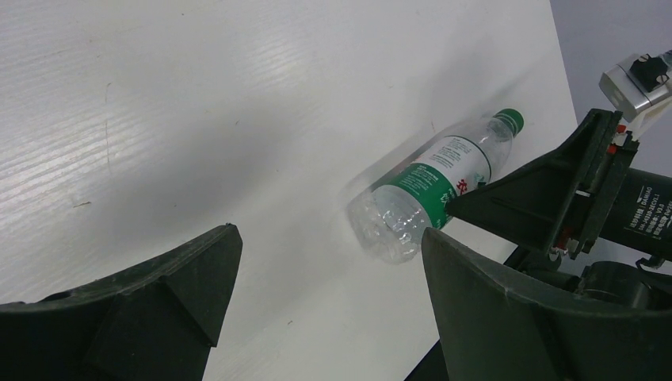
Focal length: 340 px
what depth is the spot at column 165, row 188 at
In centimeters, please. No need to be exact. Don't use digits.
Twenty-three centimetres.
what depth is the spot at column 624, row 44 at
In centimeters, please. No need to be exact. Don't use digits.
Forty-eight centimetres.
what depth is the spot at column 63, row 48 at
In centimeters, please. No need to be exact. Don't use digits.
Twenty centimetres.
